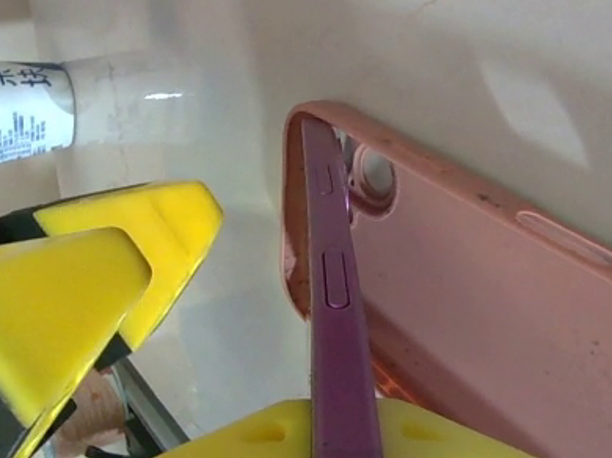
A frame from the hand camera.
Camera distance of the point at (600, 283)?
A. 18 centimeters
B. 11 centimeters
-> B
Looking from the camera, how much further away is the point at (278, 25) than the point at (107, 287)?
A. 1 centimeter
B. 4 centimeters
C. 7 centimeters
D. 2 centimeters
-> C
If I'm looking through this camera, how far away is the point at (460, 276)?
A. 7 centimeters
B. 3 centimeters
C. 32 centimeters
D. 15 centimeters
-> D
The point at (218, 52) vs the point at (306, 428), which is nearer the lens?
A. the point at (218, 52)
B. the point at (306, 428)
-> B
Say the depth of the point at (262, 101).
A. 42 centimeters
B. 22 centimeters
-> B
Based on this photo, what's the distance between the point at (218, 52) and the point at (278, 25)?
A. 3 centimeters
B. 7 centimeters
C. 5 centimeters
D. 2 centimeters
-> C
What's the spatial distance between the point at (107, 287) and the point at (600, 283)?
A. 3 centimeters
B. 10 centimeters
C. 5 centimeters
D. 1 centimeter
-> B
